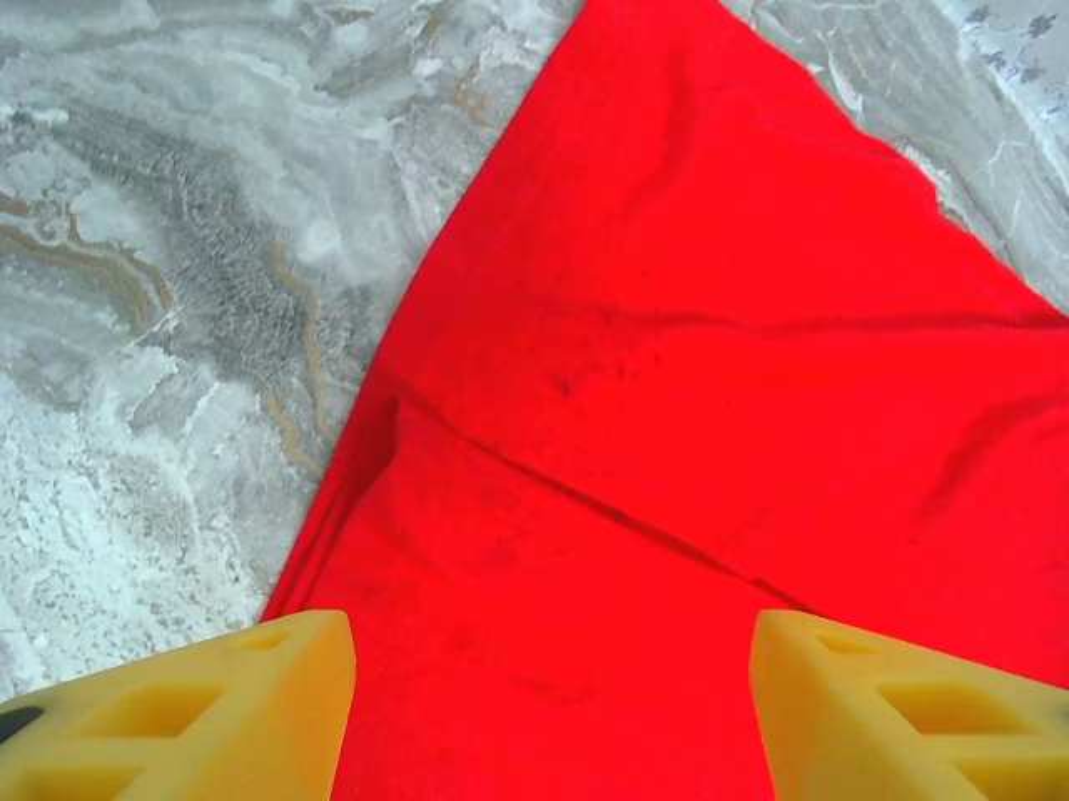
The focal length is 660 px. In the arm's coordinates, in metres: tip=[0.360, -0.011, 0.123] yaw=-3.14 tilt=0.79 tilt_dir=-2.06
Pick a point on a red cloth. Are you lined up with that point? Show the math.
Red cloth: at (699, 379)
Where the gripper would land if it went straight down: (391, 601)
Gap right in the picture: about 0.108 m
Gap up in the picture: about 0.076 m
Picture right, in the arm's axes = (cos(yaw), sin(yaw)) = (cos(-3.14), sin(-3.14)) = (-1.000, -0.002)
Picture up, in the arm's axes = (-sin(yaw), cos(yaw)) = (0.002, -1.000)
Move = gap right * picture right + gap up * picture up = 0.108 * (-1.000, -0.002) + 0.076 * (0.002, -1.000) = (-0.108, -0.076) m
Target = tip + move = (0.360, -0.011) + (-0.108, -0.076) = (0.252, -0.087) m
Length of the move = sqrt((-0.108)^2 + (-0.076)^2) = 0.132 m
Lined up (within 0.02 m)? 0.132 >= 0.02, so no
